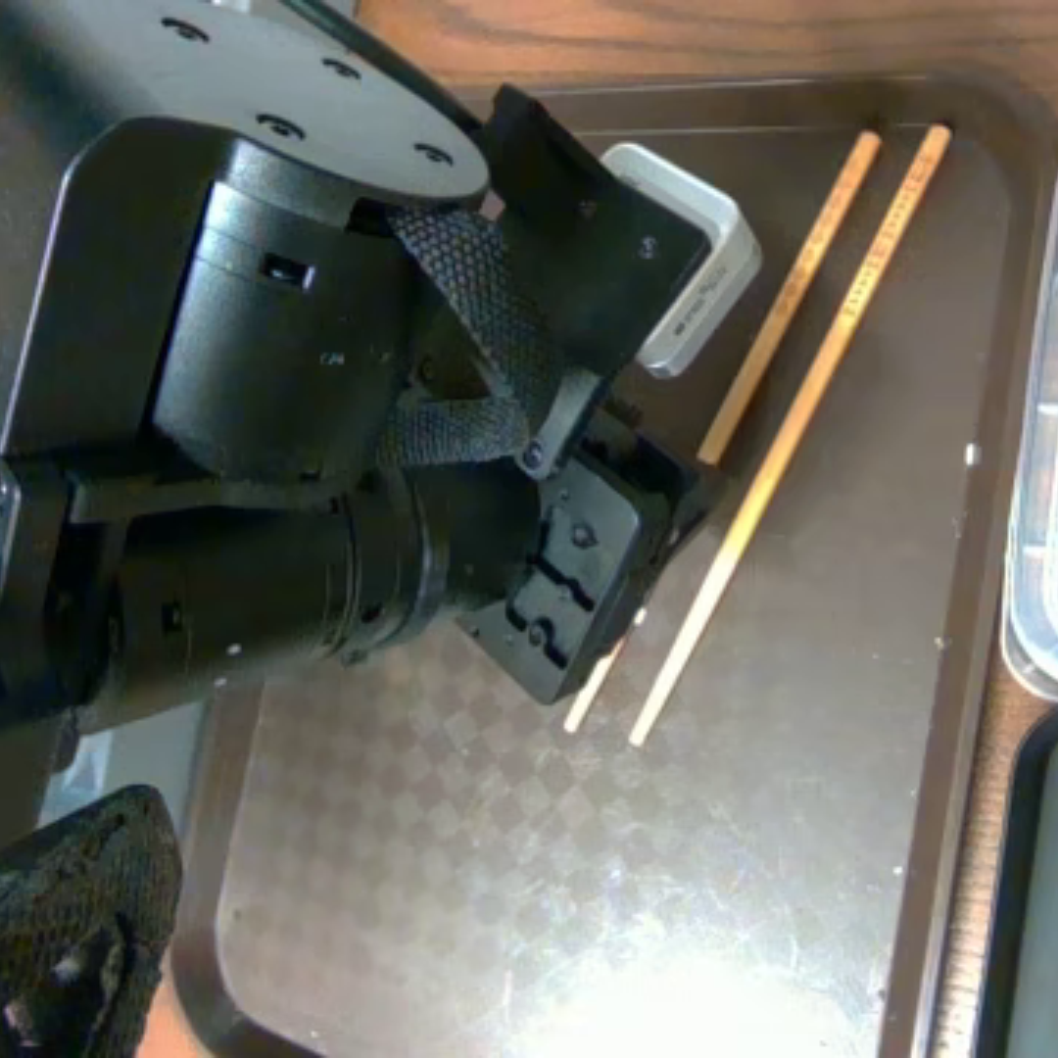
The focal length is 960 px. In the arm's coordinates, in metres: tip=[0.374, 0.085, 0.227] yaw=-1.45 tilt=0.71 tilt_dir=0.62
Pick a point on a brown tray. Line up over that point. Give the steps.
Brown tray: pixel (489, 883)
Spot straight below the gripper: (910, 755)
Offset right in the picture ≈ -0.152 m
Offset up in the picture ≈ -0.050 m
Picture right, in the arm's axes = (cos(yaw), sin(yaw)) = (cos(-1.45), sin(-1.45)) = (0.121, -0.993)
Picture up, in the arm's axes = (-sin(yaw), cos(yaw)) = (0.993, 0.121)
Move = offset right × picture right + offset up × picture up = -0.152 × (0.121, -0.993) + (-0.050) × (0.993, 0.121) = (-0.068, 0.145) m
Goal = tip + move = (0.374, 0.085) + (-0.068, 0.145) = (0.306, 0.230) m
Distance to move = √((-0.068)² + 0.145²) = 0.160 m
Already lined up (within 0.02 m)? 0.160 ≥ 0.02, so no
